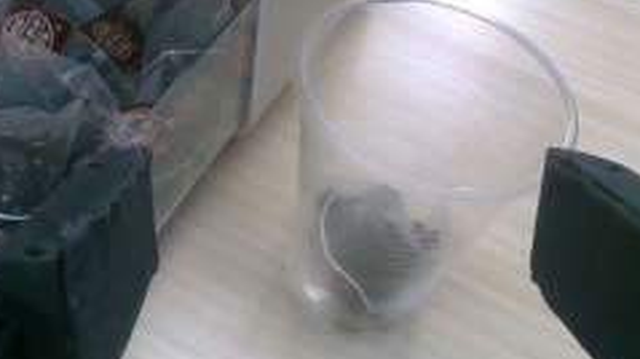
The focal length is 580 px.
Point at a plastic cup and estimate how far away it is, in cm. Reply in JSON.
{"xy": [440, 105], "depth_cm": 18.1}
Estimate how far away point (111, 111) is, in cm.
17.7
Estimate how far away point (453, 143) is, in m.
0.185
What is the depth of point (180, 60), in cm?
18.9
